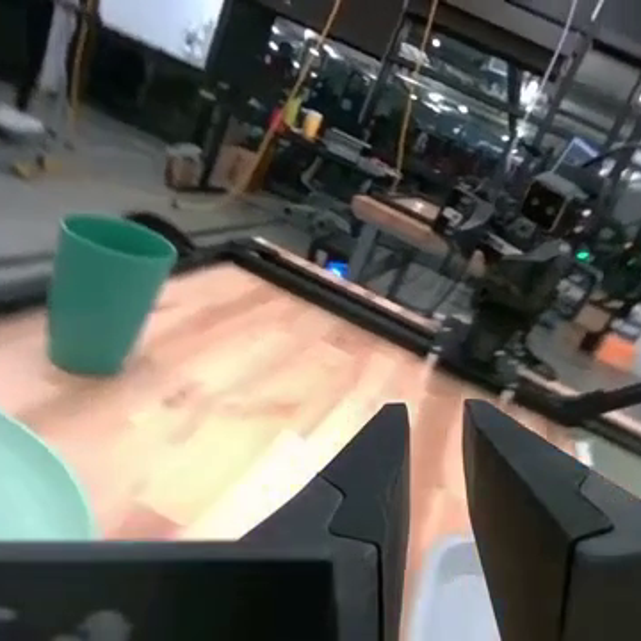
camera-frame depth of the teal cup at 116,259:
15.1 in.
